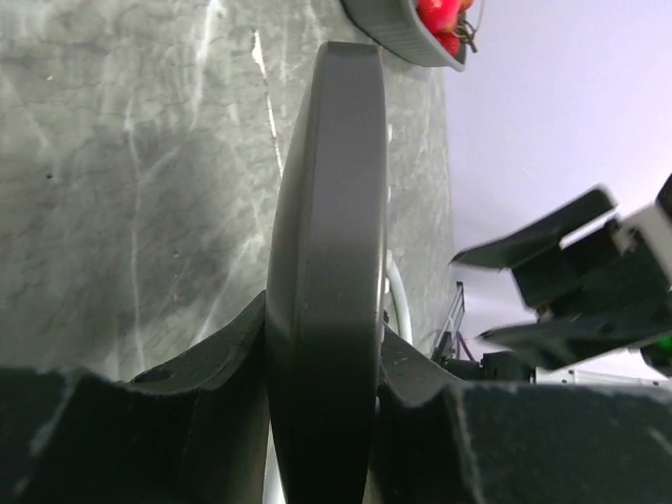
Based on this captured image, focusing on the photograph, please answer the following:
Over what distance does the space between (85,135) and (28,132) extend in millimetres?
20

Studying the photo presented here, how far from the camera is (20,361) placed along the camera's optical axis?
0.438ft

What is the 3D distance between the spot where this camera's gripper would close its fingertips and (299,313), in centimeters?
9.4

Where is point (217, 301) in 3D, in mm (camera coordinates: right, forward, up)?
(-62, 218, -25)

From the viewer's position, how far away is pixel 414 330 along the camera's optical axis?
56.9 centimetres

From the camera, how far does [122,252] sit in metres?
0.167

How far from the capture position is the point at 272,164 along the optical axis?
26.4cm

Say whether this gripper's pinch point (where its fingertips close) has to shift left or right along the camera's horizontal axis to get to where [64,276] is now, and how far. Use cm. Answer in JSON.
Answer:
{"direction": "left", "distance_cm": 9.1}

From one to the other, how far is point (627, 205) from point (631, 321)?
592 mm

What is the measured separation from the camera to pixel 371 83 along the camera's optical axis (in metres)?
0.072

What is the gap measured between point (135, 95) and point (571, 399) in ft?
0.626

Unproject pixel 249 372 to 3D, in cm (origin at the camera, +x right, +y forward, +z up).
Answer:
(-1.8, 8.7, -2.5)

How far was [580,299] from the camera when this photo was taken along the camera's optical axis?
0.317 metres

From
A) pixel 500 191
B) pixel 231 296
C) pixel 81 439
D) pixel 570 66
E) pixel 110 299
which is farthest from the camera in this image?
pixel 500 191

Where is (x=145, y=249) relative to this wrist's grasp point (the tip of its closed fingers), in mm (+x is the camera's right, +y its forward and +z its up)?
(-76, 28, 20)

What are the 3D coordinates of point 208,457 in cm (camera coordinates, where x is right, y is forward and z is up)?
(-1.9, 6.2, -3.1)

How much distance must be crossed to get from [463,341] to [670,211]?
705mm

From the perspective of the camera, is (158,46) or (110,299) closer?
(110,299)

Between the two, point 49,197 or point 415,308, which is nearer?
point 49,197

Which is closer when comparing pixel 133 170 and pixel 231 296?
pixel 133 170

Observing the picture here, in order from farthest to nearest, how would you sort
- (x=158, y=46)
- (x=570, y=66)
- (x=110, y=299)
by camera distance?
(x=570, y=66) → (x=158, y=46) → (x=110, y=299)

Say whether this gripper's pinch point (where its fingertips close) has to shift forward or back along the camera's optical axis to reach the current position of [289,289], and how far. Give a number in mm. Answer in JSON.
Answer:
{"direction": "back", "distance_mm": 88}

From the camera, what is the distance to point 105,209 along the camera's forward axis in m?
0.160

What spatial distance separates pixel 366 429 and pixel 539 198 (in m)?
0.839

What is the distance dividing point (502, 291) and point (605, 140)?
0.351 meters

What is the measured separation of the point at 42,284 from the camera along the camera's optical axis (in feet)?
0.458

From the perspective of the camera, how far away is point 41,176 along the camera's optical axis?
5.48 inches
